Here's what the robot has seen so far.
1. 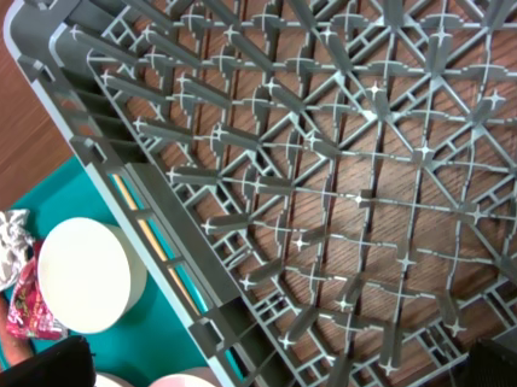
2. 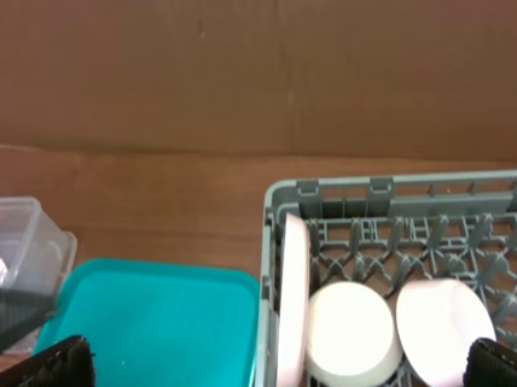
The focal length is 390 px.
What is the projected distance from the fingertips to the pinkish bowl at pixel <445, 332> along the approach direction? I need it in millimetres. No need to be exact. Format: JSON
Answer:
{"result_mm": 231}
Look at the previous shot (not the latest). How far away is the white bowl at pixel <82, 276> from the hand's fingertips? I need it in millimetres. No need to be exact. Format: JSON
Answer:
{"result_mm": 370}
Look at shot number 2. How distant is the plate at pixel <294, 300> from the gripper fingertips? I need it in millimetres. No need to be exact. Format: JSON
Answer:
{"result_mm": 237}
